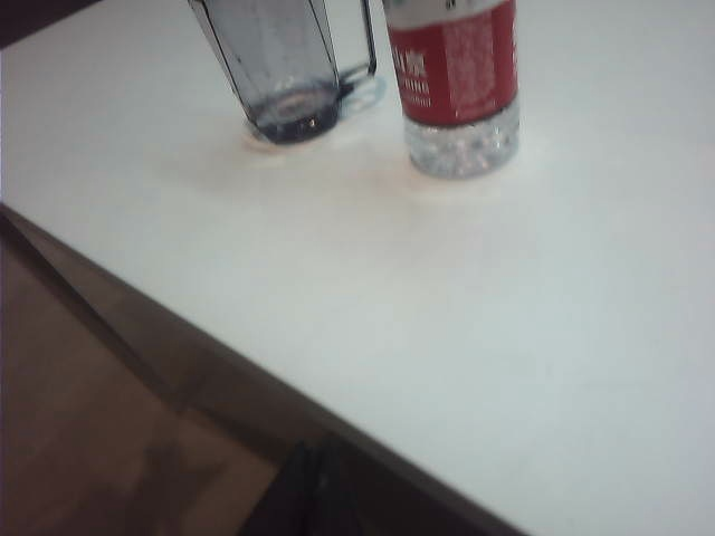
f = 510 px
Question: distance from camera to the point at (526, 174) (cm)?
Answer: 27.6 cm

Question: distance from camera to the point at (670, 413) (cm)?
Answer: 17.2 cm

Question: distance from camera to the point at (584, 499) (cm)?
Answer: 16.0 cm

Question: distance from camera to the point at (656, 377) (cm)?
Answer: 18.2 cm

